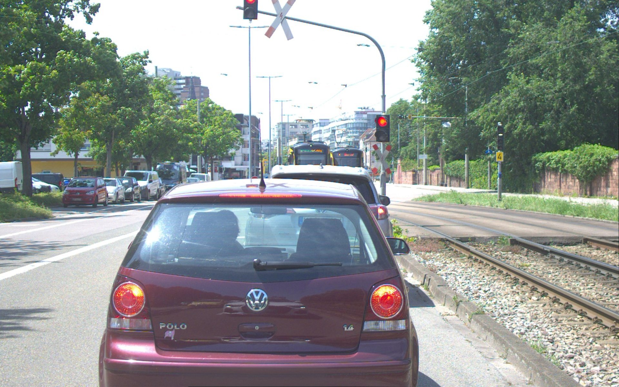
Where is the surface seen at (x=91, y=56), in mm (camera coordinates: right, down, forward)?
(-9527, -5846, 48755)

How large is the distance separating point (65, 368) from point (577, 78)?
6334cm

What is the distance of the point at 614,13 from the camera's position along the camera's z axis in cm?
7112

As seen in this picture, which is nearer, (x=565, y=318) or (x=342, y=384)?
(x=342, y=384)

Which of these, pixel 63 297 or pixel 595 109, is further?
pixel 595 109

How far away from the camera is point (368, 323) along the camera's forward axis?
5.29m

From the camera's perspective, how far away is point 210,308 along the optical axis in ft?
17.1

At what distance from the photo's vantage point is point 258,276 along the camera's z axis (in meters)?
5.19

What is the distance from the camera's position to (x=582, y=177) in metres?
60.2

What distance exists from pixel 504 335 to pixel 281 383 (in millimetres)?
5209

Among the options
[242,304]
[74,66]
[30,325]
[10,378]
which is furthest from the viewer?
[74,66]

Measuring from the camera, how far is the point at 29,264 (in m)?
18.0

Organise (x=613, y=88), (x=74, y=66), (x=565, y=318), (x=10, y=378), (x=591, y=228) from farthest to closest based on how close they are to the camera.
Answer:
(x=613, y=88), (x=74, y=66), (x=591, y=228), (x=565, y=318), (x=10, y=378)

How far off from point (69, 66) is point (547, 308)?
127 feet

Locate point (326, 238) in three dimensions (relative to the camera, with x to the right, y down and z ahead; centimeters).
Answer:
(10, 25, 564)

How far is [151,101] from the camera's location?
73.6m

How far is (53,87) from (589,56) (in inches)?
1342

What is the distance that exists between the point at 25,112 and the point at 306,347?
46.4m

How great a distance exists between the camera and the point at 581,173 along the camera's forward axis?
198ft

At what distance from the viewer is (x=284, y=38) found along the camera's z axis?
1182 inches

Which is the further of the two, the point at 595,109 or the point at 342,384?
the point at 595,109

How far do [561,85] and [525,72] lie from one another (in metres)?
3.04

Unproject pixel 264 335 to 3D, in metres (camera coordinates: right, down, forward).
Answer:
(-0.20, 0.69, 5.22)
